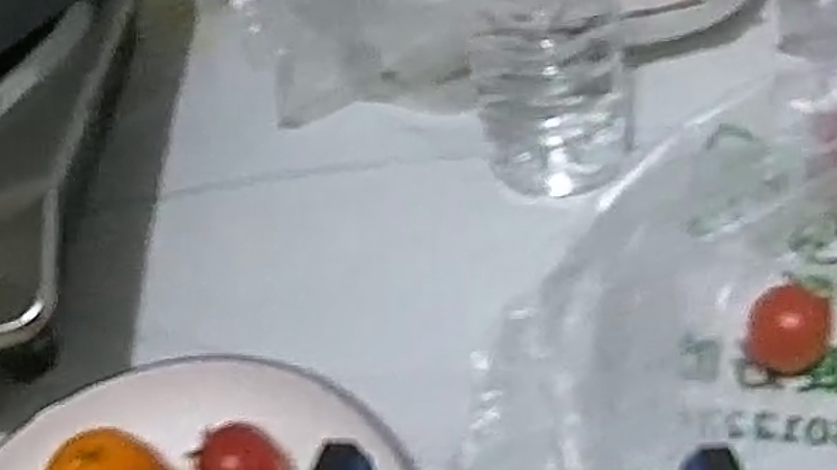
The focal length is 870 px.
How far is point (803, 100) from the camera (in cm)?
31.0
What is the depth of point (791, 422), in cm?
26.0
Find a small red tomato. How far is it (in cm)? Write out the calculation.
Position in the image: (788, 332)
Edges: (781, 374), (798, 285)
Size in the image = sqrt((798 - 781)^2 + (374 - 285)^2) = 91 px
Physical size ≈ 2.9 cm
Distance from the camera = focal length * physical size / size in the image = 870 * 2.9 / 91 = 27.7 cm
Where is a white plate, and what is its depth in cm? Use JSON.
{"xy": [168, 402], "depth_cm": 27.0}
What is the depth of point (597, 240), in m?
0.266
